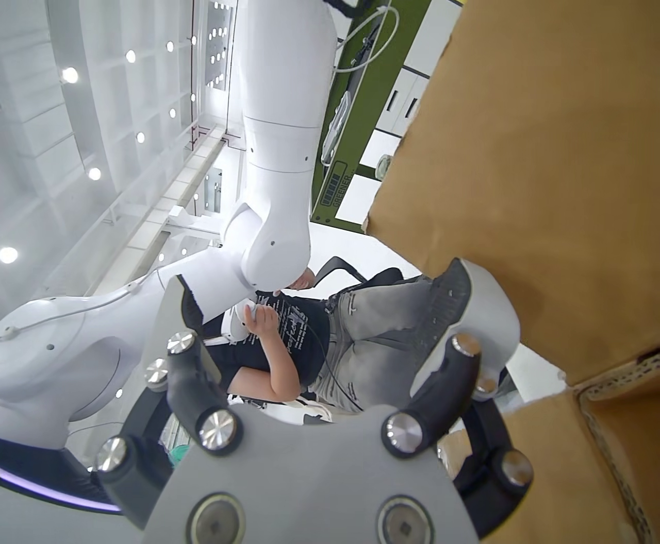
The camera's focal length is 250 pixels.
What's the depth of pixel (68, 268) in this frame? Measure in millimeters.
Roughly 3745mm.
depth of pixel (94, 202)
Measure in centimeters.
Around 430.6cm.
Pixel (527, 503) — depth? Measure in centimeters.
Roughly 10.1cm.
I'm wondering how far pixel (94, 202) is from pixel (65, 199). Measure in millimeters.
I'd say 525mm.
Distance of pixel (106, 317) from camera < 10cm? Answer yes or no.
No.
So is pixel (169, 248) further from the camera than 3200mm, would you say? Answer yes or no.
Yes.
